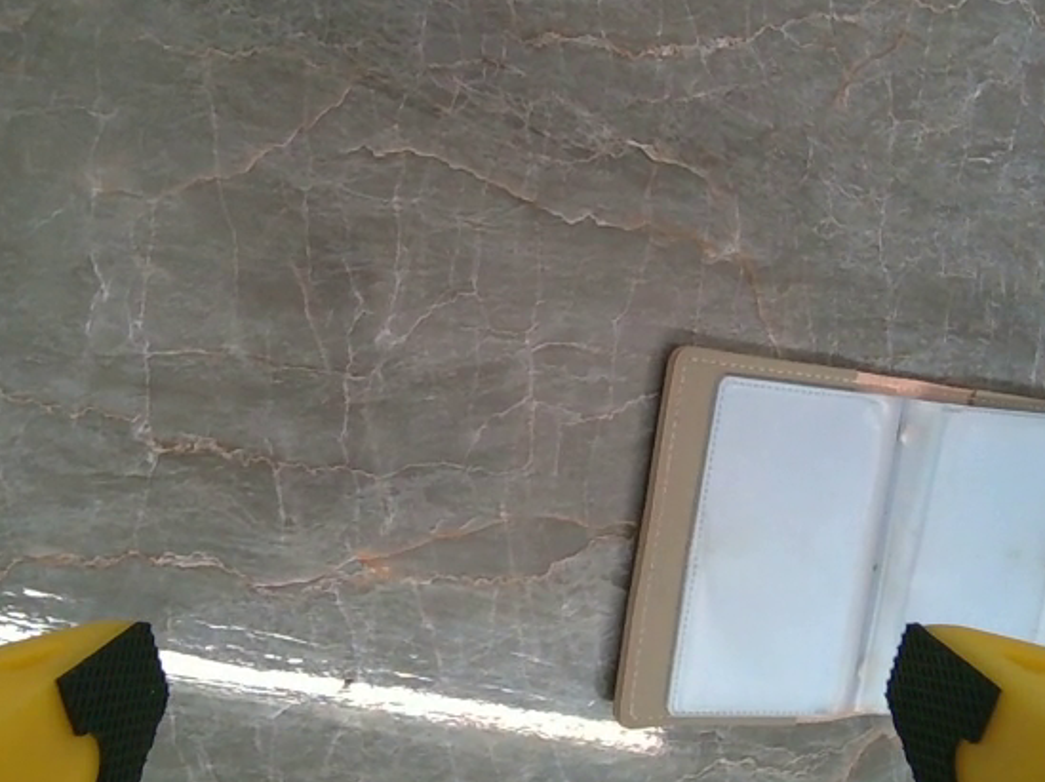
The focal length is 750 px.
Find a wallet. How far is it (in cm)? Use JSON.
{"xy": [836, 505], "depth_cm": 20.9}
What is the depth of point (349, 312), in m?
0.176
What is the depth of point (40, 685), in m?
0.073
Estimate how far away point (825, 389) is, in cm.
21.0
